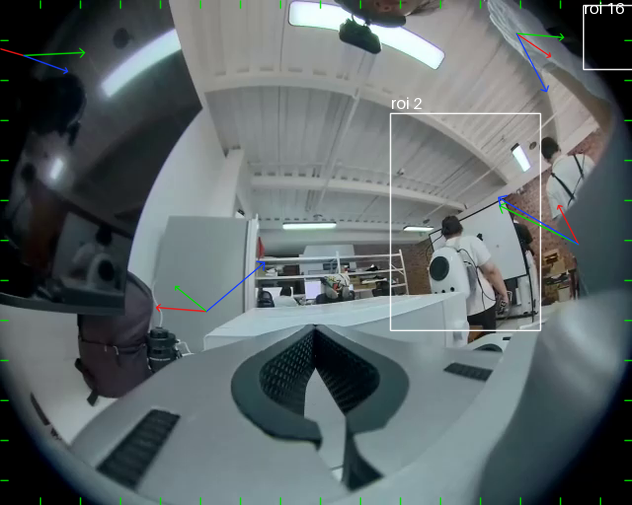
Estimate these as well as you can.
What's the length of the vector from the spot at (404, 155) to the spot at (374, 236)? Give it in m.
2.71 meters
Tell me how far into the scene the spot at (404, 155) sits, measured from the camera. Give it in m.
1.97 meters
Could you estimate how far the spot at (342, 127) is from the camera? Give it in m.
1.46 meters
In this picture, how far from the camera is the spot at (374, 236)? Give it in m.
4.39 meters
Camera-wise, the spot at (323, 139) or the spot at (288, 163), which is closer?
the spot at (323, 139)
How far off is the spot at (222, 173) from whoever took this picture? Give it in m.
1.49 meters
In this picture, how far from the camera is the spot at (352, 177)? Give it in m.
2.47 meters
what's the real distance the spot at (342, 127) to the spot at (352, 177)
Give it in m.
1.08 meters
